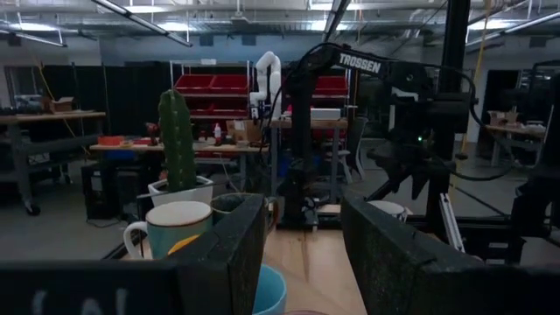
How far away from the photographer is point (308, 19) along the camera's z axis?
5.022 meters

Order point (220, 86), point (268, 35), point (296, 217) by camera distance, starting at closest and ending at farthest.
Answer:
point (296, 217) < point (220, 86) < point (268, 35)

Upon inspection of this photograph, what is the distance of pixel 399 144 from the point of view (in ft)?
1.887

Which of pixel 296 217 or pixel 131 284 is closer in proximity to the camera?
pixel 131 284

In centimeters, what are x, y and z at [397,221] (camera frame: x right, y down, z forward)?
(3.3, 1.8, 8.1)

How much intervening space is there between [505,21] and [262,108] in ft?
14.585

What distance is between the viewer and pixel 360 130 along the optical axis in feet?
11.279

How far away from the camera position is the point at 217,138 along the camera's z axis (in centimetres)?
345.6

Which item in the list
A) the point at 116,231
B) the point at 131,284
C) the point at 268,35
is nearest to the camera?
the point at 131,284

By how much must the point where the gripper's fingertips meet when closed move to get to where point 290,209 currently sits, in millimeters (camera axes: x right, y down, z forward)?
(11, 110, 637)

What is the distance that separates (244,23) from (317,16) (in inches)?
52.00

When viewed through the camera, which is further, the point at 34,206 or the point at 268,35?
the point at 268,35

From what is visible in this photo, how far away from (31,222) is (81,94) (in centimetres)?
248.0

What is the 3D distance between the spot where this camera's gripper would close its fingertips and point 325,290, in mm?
462

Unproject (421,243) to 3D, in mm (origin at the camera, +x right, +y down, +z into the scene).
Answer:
(33, 20, 67)

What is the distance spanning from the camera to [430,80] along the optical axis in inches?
21.09

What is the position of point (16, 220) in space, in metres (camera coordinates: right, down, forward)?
(-2.830, 0.636, 2.985)

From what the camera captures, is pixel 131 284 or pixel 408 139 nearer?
pixel 131 284

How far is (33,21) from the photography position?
490.1cm

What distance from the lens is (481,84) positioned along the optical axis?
4.846 meters

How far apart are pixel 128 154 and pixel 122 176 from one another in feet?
1.286

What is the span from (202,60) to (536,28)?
567.9cm

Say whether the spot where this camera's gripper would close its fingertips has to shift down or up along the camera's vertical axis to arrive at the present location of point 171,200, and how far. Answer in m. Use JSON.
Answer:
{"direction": "down", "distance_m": 0.066}

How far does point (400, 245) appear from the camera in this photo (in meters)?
0.066

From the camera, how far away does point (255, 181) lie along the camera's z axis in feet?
11.391

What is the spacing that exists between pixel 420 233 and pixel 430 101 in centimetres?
54.2

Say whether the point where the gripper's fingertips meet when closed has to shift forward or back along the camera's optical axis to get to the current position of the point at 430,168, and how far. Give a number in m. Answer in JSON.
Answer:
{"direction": "forward", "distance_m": 0.435}
